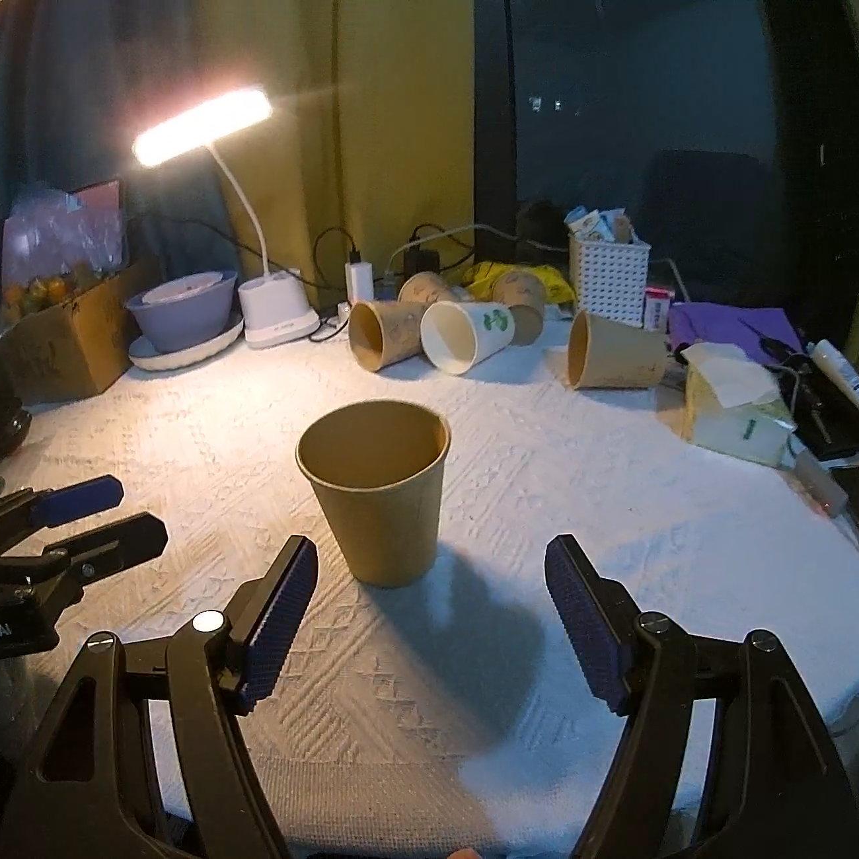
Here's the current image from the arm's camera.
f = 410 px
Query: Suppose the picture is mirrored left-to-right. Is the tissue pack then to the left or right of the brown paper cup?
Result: Left.
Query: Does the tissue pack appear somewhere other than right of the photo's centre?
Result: No.
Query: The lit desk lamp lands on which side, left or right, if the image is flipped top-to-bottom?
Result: Left.
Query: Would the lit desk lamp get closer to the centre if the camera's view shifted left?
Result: Yes.
